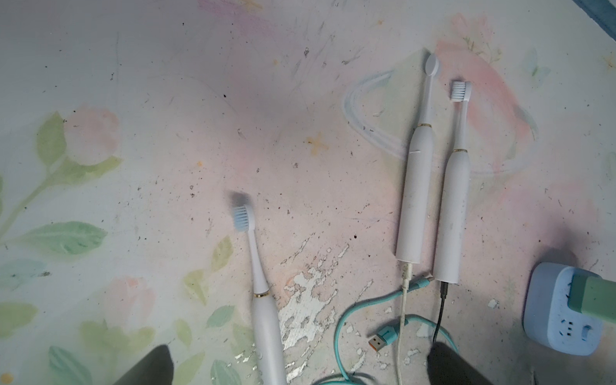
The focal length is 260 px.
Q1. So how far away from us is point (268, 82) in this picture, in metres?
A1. Approximately 0.249 m.

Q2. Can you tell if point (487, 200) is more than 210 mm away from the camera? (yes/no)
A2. yes

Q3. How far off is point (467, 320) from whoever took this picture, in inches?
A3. Approximately 12.3 in.

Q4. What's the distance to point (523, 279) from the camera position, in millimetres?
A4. Somewhere near 340 mm.

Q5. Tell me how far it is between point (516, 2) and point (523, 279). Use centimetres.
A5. I get 32.7 cm.

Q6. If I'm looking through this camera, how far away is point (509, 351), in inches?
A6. The camera is 13.0 in from point (509, 351).

